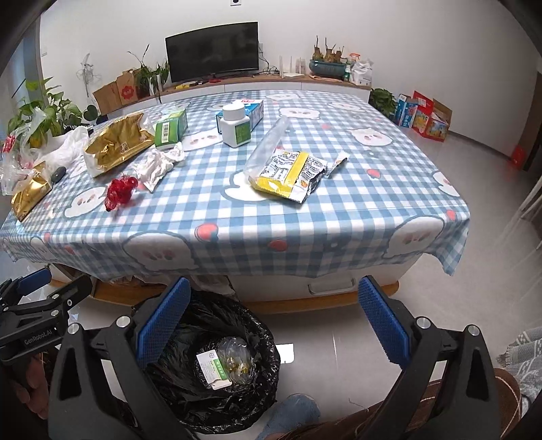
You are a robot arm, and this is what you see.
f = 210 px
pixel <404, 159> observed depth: 33.2cm
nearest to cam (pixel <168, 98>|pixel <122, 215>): Pixel <122, 215>
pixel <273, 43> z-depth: 121.4cm
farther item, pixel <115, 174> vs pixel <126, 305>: Pixel <126, 305>
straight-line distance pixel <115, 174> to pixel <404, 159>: 55.1cm
